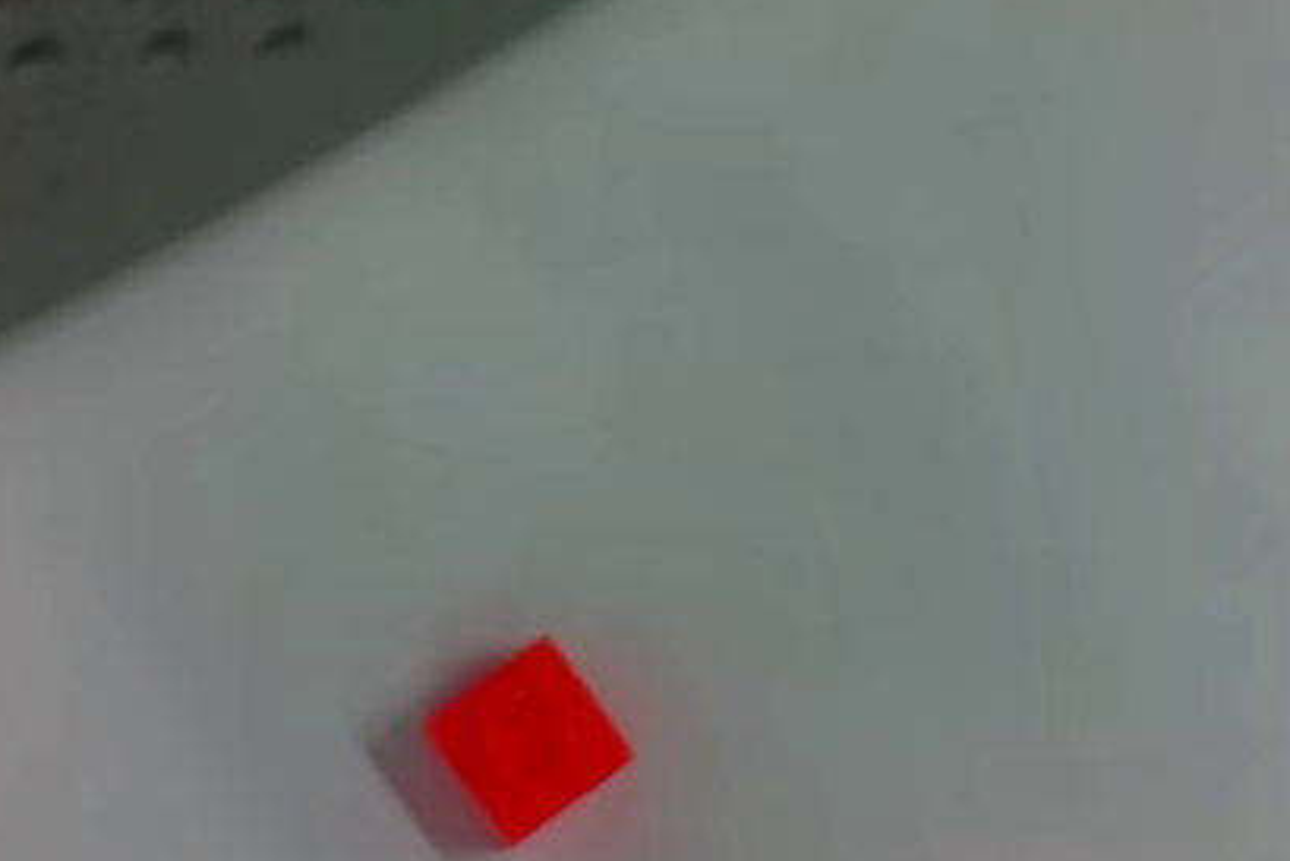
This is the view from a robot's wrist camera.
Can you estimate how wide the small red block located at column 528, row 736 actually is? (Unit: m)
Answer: About 0.015 m
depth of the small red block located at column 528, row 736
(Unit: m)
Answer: About 0.187 m
